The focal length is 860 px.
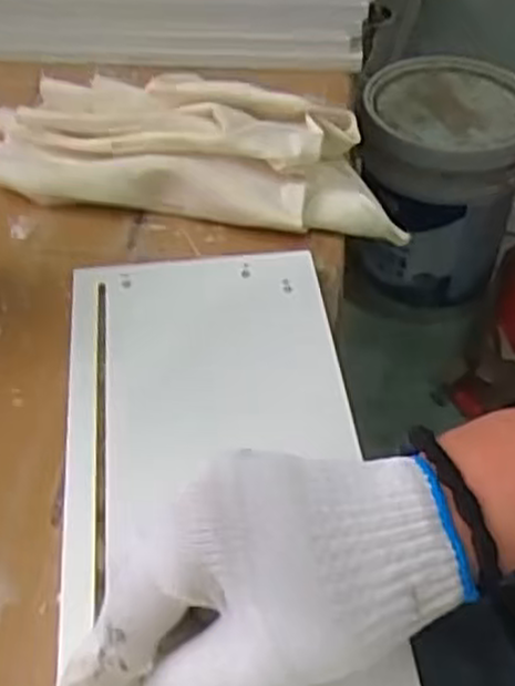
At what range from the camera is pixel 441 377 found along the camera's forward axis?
60.09 inches

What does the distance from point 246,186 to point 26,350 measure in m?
0.161

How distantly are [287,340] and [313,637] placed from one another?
0.210 m

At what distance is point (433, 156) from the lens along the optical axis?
1.450 meters

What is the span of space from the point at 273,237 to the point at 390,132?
1.025 m

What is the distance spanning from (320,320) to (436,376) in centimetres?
114.9

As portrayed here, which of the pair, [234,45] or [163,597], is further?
[234,45]

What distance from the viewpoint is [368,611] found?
0.831 ft

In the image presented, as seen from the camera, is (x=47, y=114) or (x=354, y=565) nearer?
(x=354, y=565)

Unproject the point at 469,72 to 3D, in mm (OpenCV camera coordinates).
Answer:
(410, -521, 1666)

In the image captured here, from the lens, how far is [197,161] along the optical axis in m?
0.527

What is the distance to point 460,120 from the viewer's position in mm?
1559

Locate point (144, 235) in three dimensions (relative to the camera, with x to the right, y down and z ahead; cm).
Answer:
(-6.7, -6.4, 52.1)

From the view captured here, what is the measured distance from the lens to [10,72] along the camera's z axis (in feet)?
2.115

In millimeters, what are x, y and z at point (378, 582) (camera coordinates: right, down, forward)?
(36, 72, 254)

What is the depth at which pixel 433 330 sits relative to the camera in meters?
1.799

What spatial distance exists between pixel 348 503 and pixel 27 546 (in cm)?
16.6

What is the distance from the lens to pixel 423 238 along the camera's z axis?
157.1cm

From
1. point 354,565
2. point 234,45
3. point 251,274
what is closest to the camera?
point 354,565

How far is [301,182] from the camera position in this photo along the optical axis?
1.704ft

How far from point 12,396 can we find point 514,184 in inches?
50.26

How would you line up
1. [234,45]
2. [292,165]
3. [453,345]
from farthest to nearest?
1. [453,345]
2. [234,45]
3. [292,165]

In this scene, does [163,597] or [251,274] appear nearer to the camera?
[163,597]
